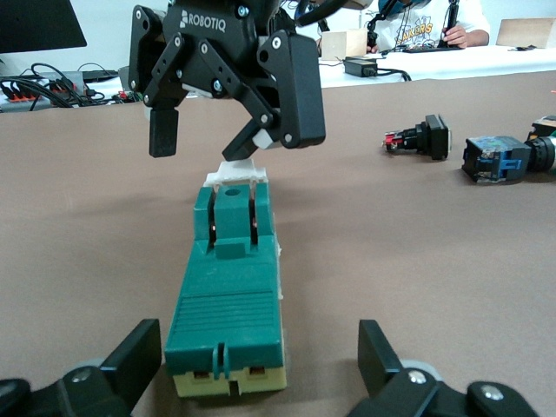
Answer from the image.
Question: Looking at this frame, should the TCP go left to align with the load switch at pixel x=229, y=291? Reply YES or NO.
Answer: YES

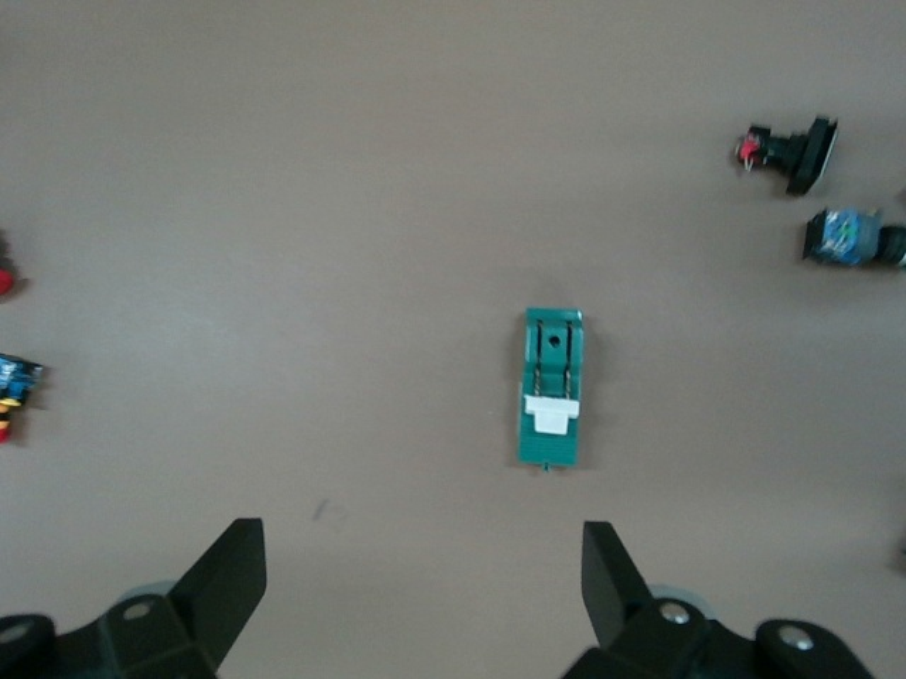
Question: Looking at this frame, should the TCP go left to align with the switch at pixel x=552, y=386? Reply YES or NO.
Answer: NO

